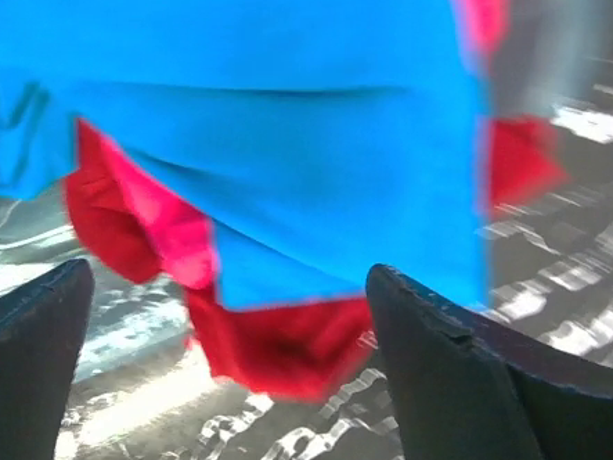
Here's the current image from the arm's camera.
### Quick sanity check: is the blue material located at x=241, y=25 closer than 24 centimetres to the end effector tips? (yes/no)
yes

